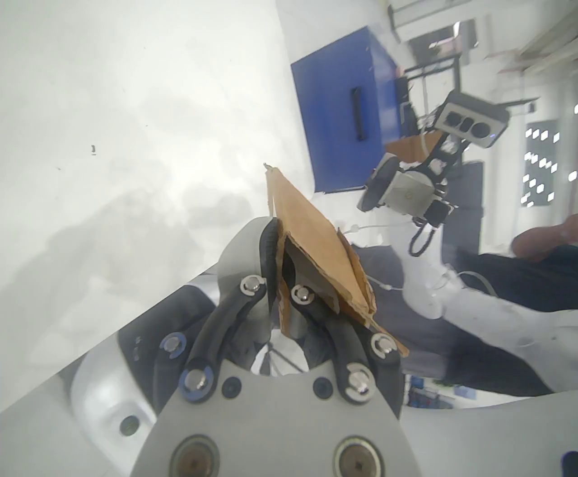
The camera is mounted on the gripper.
viewer distance to the surface at column 293, row 34	176.6 cm
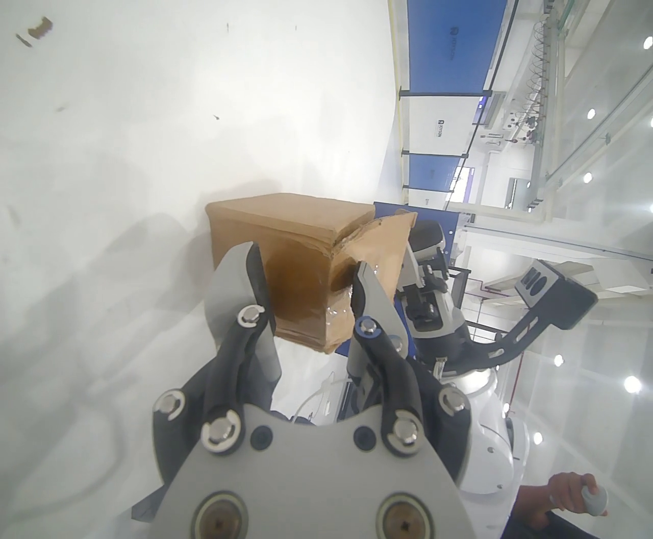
viewer distance to the surface at column 123, row 444	12.1 cm
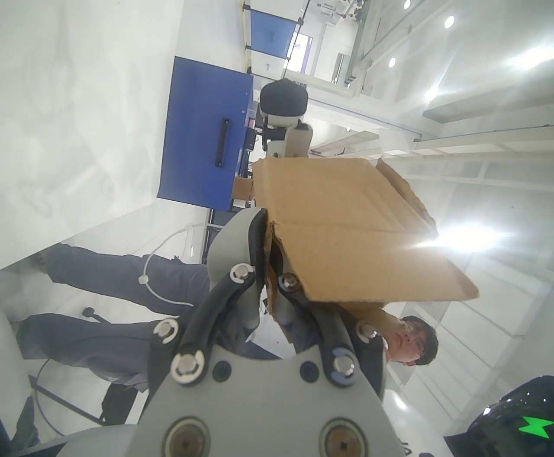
viewer distance to the surface at column 417, row 44	431.3 cm
